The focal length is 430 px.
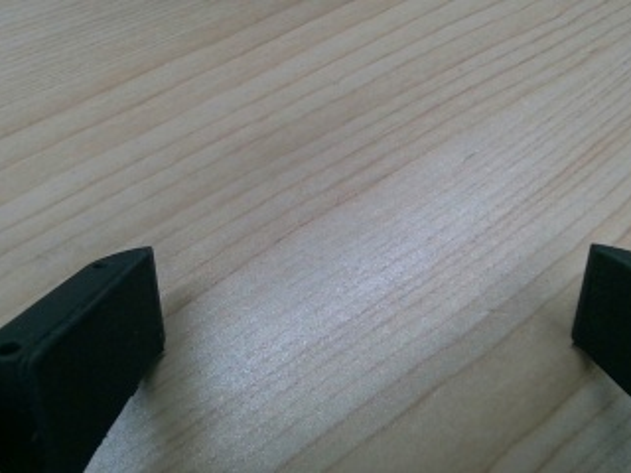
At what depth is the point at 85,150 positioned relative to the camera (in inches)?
5.64

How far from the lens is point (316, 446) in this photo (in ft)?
0.34

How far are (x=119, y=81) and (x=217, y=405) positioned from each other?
0.12 m

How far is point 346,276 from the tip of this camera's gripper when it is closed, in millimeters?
10

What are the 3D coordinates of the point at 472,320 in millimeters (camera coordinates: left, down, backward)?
(-43, 23, -117)

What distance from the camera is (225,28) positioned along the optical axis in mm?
174

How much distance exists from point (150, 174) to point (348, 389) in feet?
0.30

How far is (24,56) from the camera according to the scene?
0.17 metres

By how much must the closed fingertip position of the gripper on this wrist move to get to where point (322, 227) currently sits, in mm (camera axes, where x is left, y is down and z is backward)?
(9, -10, -16)

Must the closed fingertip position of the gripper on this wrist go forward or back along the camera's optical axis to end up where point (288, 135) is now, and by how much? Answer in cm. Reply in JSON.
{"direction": "forward", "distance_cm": 3.3}

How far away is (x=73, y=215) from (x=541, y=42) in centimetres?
18.5

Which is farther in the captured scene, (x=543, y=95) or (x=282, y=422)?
(x=543, y=95)

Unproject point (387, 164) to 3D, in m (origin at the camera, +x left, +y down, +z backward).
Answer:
(-0.024, -0.024, -0.140)

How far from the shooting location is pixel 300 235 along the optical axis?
129mm

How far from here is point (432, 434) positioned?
10.4cm

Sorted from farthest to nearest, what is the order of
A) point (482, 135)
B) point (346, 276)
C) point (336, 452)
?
point (482, 135)
point (346, 276)
point (336, 452)

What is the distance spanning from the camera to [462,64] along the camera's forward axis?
16.5 cm

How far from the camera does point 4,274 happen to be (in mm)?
123

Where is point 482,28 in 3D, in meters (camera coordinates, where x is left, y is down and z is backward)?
(-0.069, -0.086, -0.175)

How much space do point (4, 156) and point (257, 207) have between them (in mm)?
88

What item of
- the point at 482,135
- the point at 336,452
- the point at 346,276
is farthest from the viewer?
the point at 482,135

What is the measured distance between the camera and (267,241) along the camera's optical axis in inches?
5.03

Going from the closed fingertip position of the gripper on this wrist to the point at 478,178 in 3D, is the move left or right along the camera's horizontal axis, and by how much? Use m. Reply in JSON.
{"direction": "right", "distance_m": 0.042}

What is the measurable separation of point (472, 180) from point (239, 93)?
8.7 cm

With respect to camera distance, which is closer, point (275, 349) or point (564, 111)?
point (275, 349)

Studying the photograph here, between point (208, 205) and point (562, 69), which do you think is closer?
point (208, 205)
